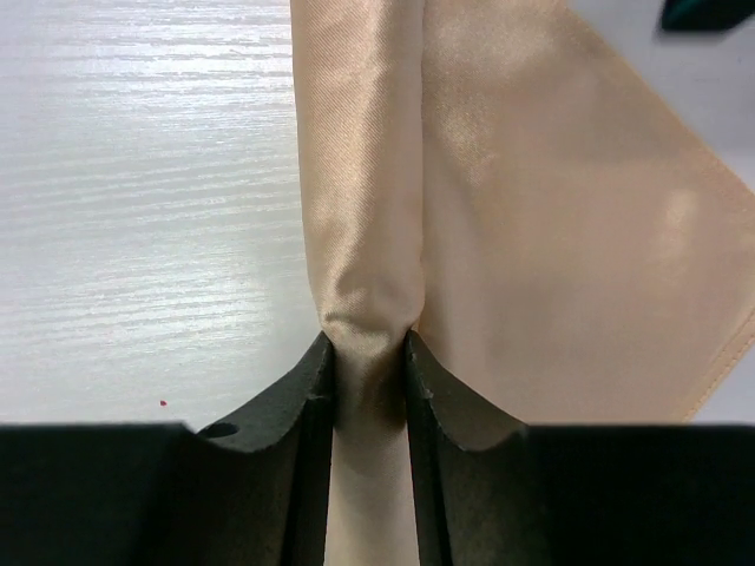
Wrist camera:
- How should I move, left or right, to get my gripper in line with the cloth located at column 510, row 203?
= right
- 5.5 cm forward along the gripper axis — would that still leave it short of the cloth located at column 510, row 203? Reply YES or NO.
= NO
